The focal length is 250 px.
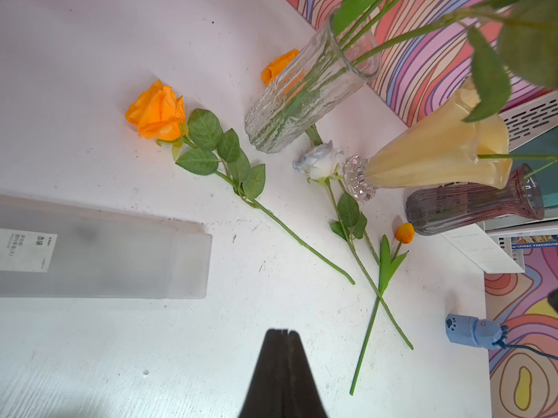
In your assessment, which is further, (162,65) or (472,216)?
(472,216)

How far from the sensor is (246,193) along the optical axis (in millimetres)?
356

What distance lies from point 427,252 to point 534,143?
30.9 centimetres

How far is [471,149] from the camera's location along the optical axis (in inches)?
11.84

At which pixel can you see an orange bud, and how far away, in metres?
(404, 232), 0.532 metres

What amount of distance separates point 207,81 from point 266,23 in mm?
190

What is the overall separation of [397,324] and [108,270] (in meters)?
0.489

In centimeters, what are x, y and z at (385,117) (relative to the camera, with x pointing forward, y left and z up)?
(63.0, -27.2, 22.0)

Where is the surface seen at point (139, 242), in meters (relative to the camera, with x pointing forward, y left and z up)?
(0.266, 0.148, -0.033)

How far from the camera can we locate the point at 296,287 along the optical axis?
38.4 centimetres

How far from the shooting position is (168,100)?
283 millimetres

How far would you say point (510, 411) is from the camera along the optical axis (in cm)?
64.3

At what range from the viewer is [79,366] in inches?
9.40

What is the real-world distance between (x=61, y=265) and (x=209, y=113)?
0.692ft

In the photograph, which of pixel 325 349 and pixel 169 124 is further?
pixel 325 349

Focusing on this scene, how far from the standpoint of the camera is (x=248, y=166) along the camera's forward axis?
348 mm

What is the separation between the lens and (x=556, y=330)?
633mm

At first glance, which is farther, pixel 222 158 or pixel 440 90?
pixel 440 90
